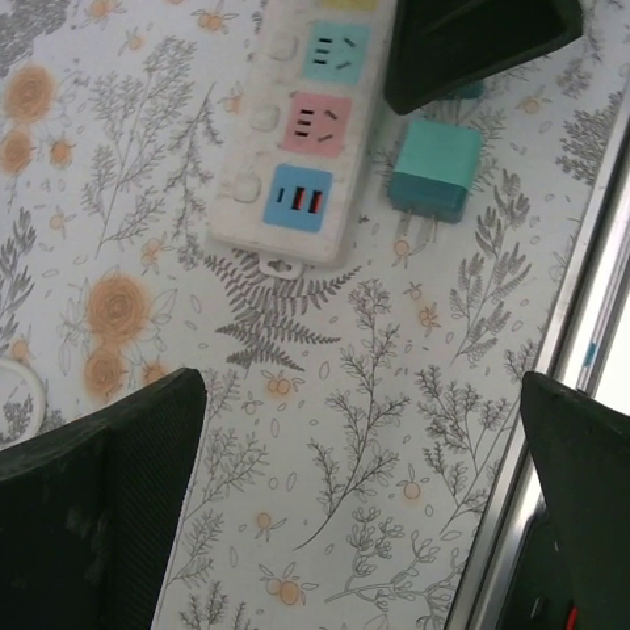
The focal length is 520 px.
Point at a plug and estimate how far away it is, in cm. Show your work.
Position in the image: (432, 171)
Opposite edges: (420, 214), (448, 124)
Size in the image = sqrt((448 - 420)**2 + (214 - 124)**2) = 94 px
True size ~ 4.9 cm
Depth = focal length * true size / size in the image = 520 * 4.9 / 94 = 27.1 cm
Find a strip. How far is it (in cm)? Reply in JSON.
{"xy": [302, 130], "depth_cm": 28.2}
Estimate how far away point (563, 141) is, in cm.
28.2
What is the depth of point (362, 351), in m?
0.296
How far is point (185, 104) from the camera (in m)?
0.334
